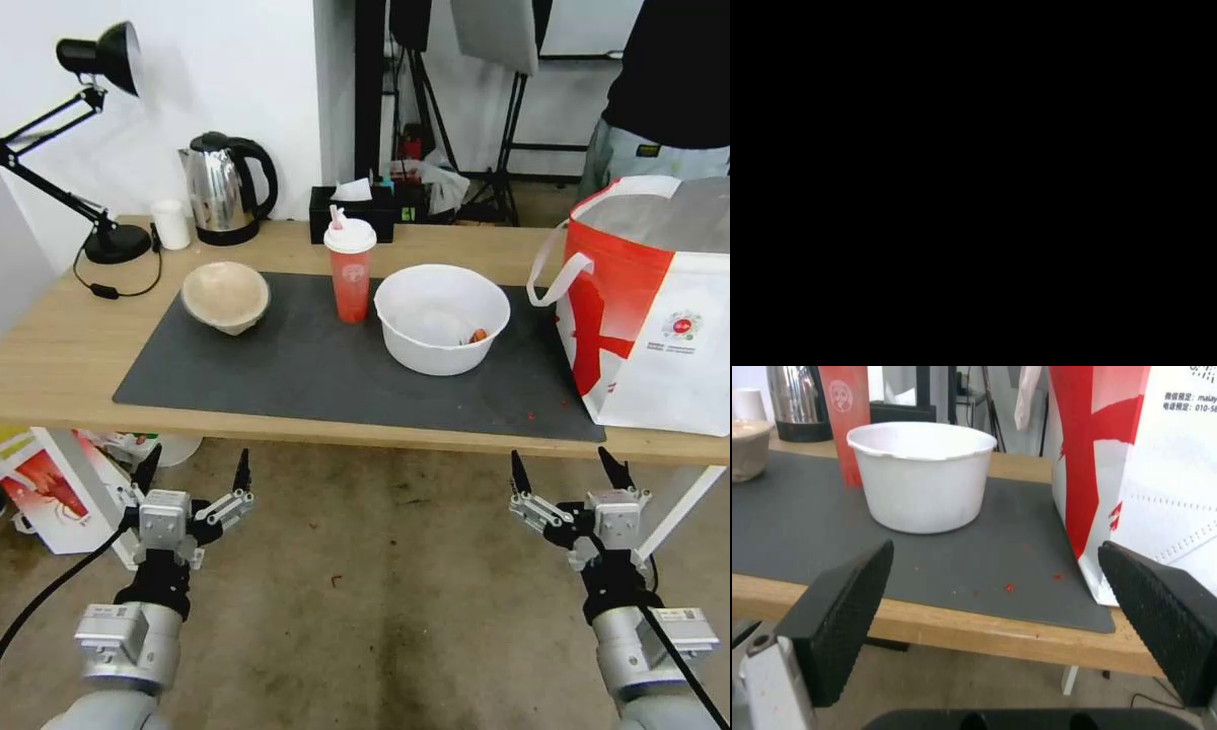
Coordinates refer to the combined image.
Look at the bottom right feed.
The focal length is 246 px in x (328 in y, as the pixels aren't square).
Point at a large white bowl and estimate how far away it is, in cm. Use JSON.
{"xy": [921, 474], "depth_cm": 31.5}
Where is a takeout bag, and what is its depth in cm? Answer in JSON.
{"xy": [1136, 466], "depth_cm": 22.9}
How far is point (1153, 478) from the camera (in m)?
0.23
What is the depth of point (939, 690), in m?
1.02
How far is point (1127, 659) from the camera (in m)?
0.23
